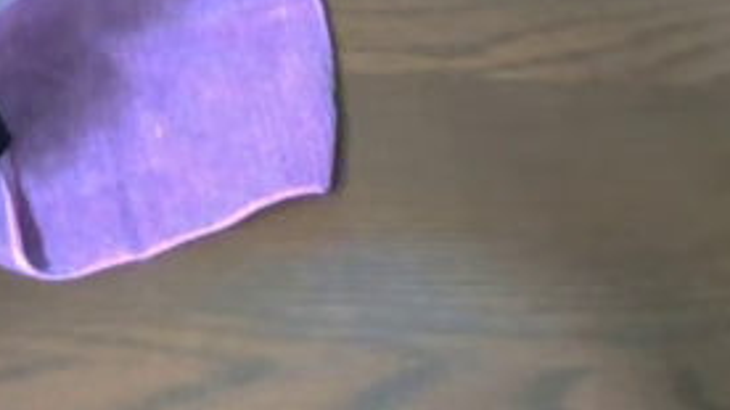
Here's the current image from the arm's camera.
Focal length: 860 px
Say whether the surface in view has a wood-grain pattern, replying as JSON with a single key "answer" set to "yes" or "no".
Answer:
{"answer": "yes"}
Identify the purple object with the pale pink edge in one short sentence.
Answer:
It is a piece of cloth, such as a small towel.
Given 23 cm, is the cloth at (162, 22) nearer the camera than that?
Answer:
Nope.
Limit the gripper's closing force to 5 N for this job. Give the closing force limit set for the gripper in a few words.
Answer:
5 N
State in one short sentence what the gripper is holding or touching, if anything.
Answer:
The dark tip at the left edge, likely the gripper's, appears to be touching the purple cloth.
